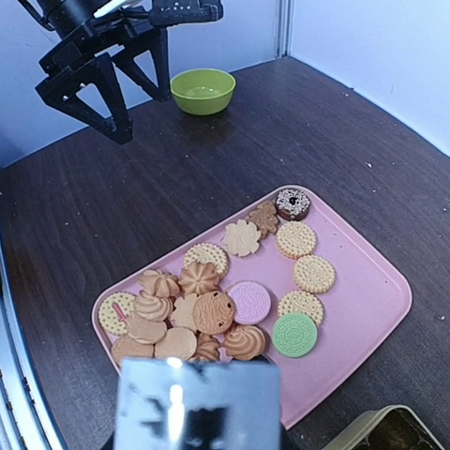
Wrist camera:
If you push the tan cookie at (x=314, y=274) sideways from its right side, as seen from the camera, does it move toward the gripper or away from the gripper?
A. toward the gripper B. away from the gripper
A
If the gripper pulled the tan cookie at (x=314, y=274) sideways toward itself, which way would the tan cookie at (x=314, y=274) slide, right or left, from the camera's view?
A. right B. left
B
